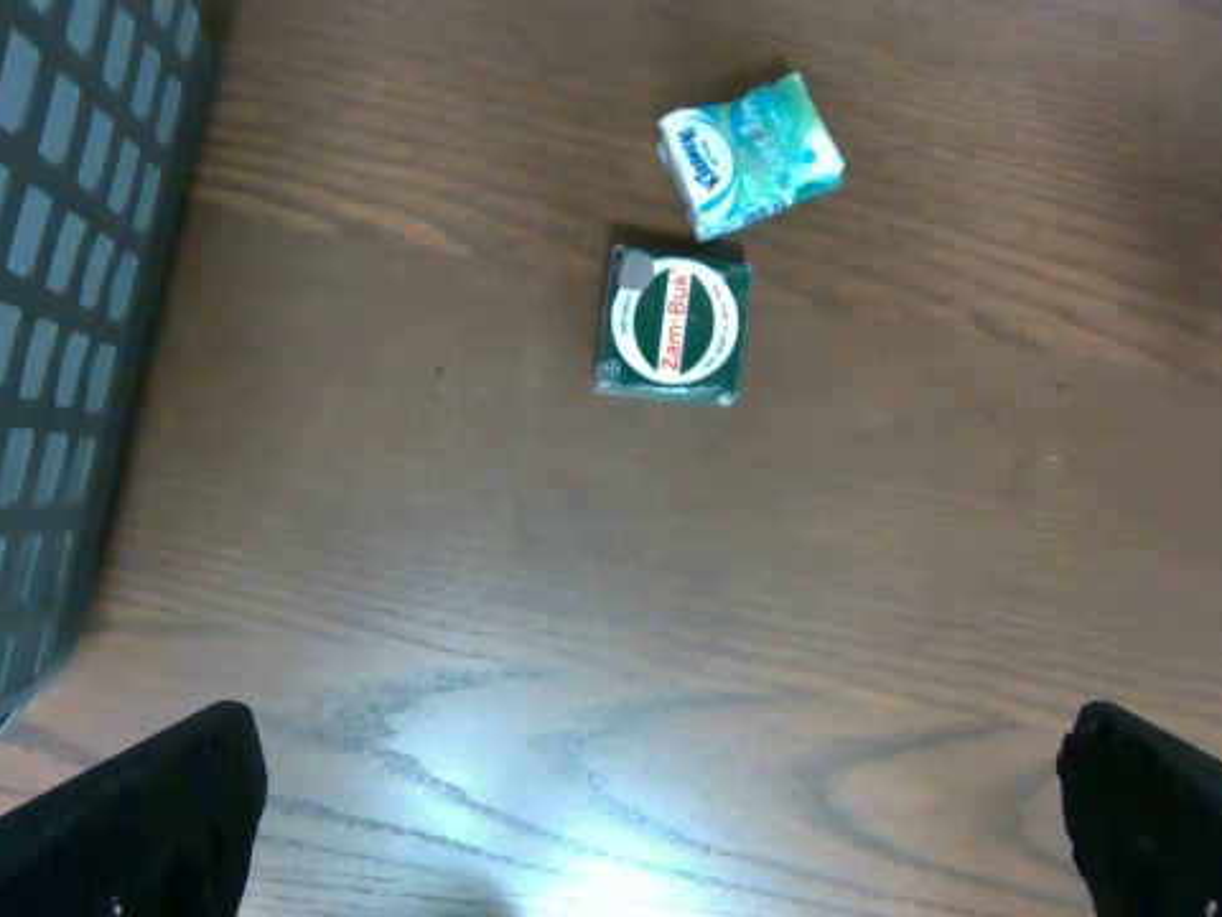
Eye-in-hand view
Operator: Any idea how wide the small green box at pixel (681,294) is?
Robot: About 61 millimetres.
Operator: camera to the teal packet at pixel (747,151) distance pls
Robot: About 358 millimetres.
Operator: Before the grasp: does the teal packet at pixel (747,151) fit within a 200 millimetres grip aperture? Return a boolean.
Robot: True
